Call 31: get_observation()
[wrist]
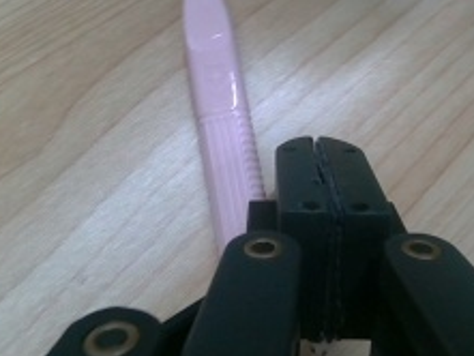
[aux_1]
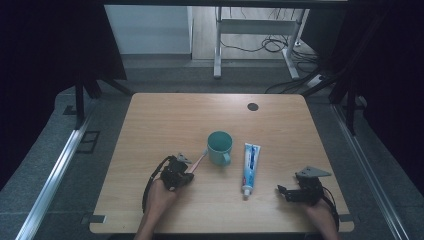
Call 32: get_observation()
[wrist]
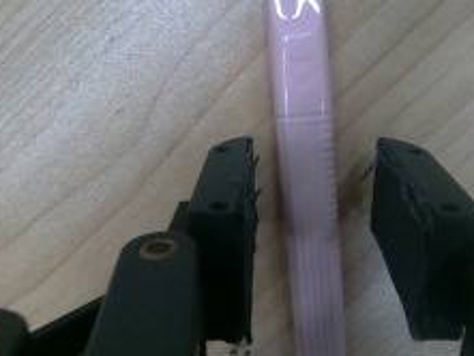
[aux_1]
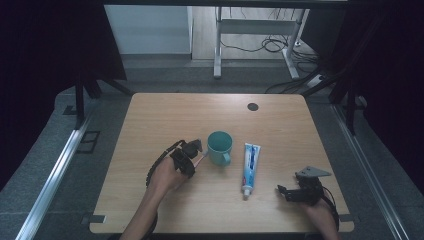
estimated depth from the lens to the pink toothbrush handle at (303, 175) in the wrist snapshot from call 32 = 4.2 inches
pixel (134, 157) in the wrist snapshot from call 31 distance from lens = 4.5 inches
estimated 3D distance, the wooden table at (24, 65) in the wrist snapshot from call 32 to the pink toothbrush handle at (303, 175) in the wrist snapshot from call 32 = 2.6 inches
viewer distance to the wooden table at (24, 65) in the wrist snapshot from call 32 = 4.3 inches
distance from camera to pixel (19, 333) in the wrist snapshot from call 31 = 4.1 inches
